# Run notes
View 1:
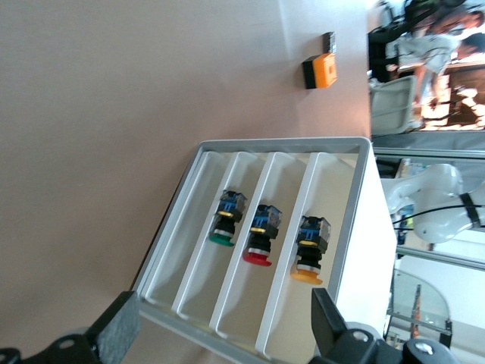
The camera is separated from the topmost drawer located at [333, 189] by 15 inches.
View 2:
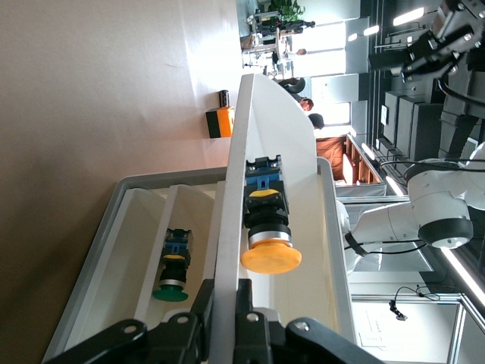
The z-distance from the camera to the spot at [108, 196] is 15 inches.
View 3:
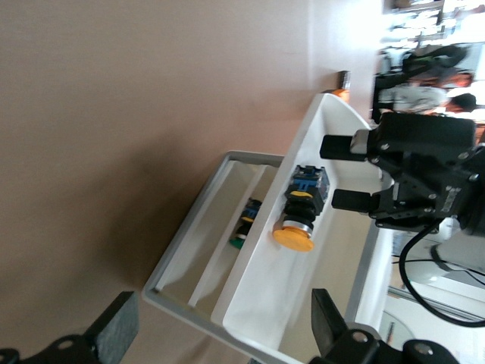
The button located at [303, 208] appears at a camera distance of 11 inches.
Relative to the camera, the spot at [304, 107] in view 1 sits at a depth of 33 inches.
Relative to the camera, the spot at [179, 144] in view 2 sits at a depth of 25 inches.
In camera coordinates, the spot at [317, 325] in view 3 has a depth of 5 inches.
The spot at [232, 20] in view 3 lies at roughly 19 inches from the camera.
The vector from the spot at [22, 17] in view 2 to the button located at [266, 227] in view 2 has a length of 12 inches.
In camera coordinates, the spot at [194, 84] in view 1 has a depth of 19 inches.
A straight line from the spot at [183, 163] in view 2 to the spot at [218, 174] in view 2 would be 11 inches long.
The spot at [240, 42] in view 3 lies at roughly 20 inches from the camera.
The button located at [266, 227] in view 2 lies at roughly 8 inches from the camera.
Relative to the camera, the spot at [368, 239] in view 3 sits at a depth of 14 inches.
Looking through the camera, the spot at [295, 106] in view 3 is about 30 inches away.
